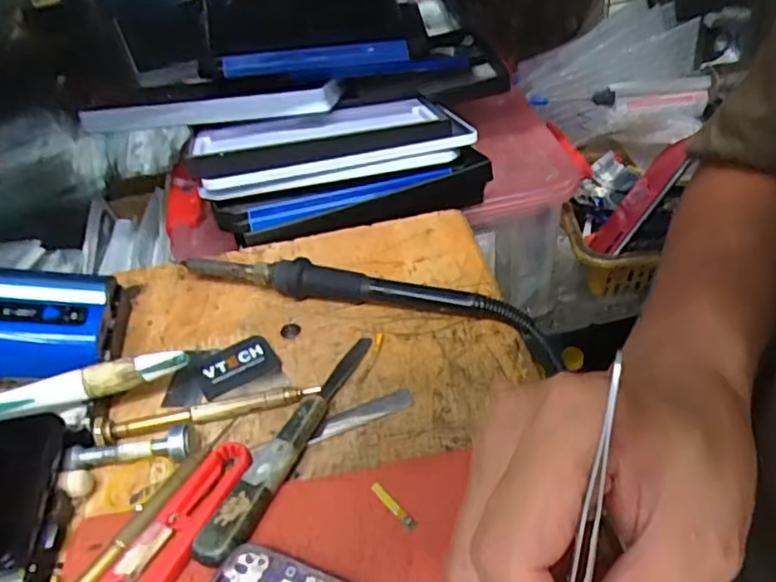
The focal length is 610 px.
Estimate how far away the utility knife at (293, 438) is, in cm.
27.0
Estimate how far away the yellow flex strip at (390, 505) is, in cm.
24.6
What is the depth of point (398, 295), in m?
0.32
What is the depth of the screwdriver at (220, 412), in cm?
28.5
